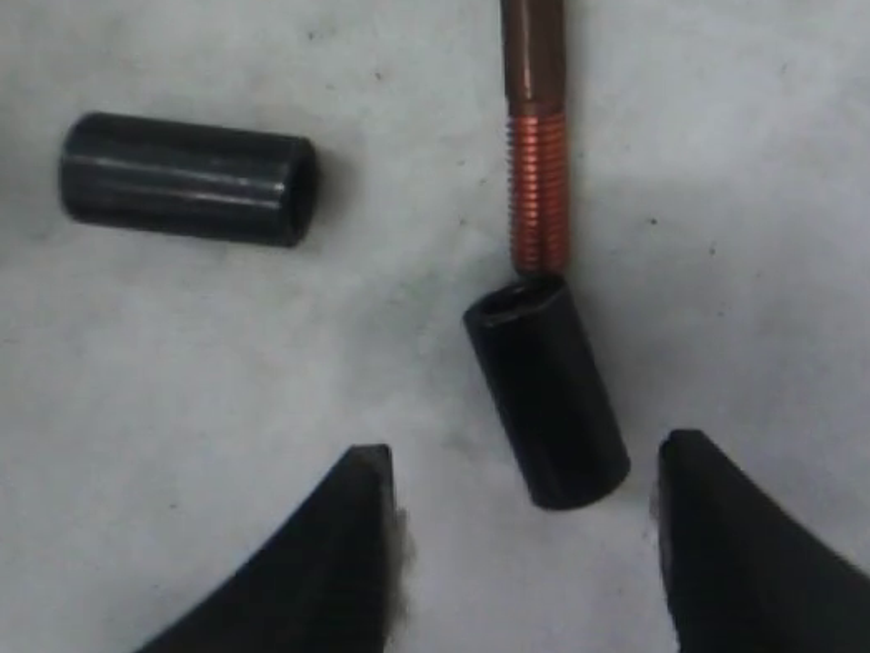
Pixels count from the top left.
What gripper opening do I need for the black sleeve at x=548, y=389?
1.8 centimetres
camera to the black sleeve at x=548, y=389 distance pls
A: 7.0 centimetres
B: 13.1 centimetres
B: 13.1 centimetres
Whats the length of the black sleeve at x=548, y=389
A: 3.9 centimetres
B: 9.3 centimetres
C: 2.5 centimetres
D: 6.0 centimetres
A: 3.9 centimetres
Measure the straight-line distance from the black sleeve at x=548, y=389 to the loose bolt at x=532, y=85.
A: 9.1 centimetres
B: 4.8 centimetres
B: 4.8 centimetres
